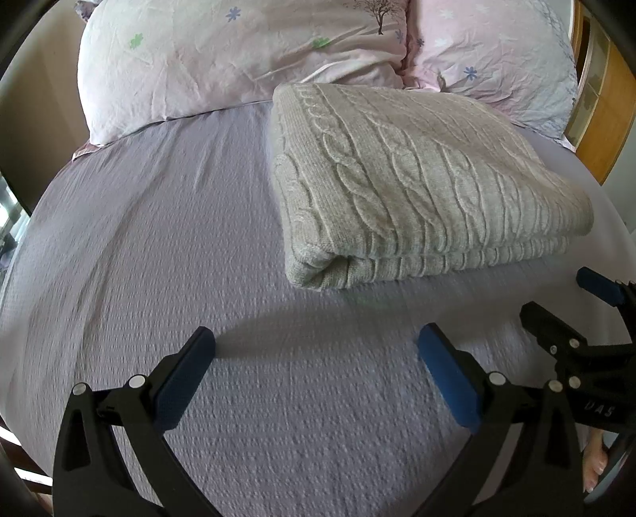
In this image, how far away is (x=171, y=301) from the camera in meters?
0.125

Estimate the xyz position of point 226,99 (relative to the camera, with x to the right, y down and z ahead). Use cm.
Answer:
(-11.5, -21.1, 25.5)

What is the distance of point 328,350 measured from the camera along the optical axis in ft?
0.365

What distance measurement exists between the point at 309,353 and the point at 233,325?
4.1 cm

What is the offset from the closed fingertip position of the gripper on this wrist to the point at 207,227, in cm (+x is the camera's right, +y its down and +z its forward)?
(-7.3, -5.8, 2.4)

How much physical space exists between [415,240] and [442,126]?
3.58 inches

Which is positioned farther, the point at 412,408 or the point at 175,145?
the point at 175,145

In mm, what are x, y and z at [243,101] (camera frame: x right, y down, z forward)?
(-94, -211, 266)

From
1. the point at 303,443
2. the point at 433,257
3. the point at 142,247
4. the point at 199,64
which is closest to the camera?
the point at 303,443

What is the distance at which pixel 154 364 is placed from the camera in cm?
10.4

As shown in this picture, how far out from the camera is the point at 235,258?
0.141 metres

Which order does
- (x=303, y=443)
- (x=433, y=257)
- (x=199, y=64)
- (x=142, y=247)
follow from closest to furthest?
1. (x=303, y=443)
2. (x=433, y=257)
3. (x=142, y=247)
4. (x=199, y=64)

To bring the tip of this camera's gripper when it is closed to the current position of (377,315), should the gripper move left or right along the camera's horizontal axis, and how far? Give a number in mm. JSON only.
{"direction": "right", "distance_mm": 32}

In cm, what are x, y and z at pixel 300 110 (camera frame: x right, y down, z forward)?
(-0.9, -9.0, 12.7)

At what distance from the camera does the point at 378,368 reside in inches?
4.16

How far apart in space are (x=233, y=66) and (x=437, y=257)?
0.992ft

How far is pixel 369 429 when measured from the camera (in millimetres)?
90

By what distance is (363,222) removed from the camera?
96 mm

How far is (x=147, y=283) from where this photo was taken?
131mm

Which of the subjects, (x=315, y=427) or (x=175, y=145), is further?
(x=175, y=145)

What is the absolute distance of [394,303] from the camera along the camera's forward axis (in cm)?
12.4

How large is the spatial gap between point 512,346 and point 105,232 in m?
0.313

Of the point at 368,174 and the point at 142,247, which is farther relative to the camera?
the point at 142,247

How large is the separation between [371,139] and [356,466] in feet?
0.505

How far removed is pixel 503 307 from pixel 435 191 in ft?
0.289

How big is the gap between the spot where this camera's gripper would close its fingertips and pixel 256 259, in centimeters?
5.0

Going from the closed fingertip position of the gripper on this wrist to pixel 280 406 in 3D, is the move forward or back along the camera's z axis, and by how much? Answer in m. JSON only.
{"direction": "back", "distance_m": 0.034}
